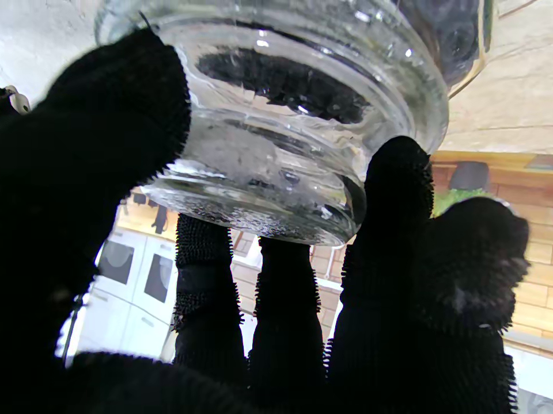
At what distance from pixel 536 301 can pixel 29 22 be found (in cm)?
69.6

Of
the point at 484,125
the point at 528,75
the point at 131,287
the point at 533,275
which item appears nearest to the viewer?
the point at 528,75

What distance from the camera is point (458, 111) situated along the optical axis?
0.30m

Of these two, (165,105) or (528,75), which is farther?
(528,75)

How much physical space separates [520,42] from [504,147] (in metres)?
0.17

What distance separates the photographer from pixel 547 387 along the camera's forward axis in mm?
341

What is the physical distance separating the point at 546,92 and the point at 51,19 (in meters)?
0.49

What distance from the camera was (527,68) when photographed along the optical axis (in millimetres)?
228

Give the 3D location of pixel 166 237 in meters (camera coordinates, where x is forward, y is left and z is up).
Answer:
(0.947, 0.320, -0.091)

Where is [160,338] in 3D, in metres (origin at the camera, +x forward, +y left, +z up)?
(0.836, 0.303, -0.347)

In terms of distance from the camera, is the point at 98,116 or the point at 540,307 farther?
the point at 540,307

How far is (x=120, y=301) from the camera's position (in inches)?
39.39

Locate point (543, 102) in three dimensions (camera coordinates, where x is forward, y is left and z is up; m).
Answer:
(0.256, -0.229, 0.090)

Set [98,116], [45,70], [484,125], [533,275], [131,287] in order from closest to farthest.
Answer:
[98,116] < [484,125] < [533,275] < [45,70] < [131,287]

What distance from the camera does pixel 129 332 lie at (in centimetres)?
92.7

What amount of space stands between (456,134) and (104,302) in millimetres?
1113

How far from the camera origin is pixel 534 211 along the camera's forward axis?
16.29 inches

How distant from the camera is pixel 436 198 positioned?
493 millimetres

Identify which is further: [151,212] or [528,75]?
[151,212]

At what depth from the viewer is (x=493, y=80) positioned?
25.0 cm

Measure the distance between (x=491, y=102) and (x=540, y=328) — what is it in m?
0.29

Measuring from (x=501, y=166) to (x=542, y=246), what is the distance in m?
0.13

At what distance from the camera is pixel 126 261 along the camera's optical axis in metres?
1.05
